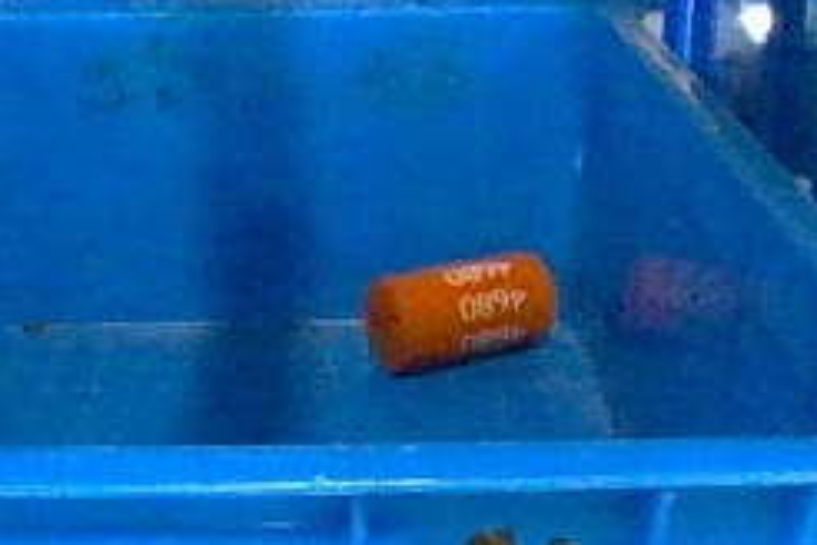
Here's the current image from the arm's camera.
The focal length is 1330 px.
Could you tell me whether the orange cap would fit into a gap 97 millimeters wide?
yep
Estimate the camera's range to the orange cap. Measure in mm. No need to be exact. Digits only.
600
